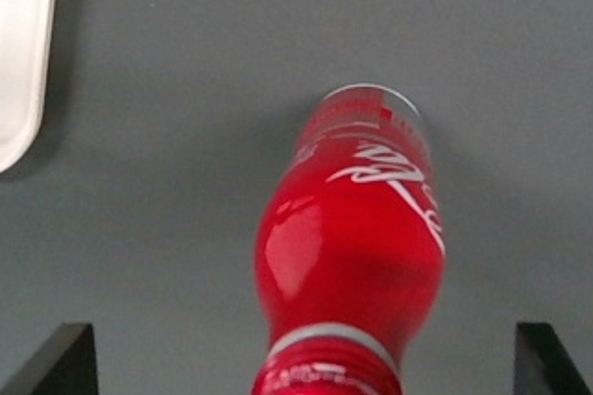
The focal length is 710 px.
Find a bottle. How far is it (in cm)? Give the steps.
Position in the image: (348, 239)
Opposite edges: (260, 297), (429, 308)
Size in pixels = √((429 - 260)² + (308 - 297)²) = 169 px
Real size ≈ 4.1 cm
Distance from the camera = focal length · real size / size in pixels = 710 · 4.1 / 169 = 17.2 cm
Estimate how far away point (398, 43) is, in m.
0.292
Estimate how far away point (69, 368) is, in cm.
12.8
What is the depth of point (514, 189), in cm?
30.4
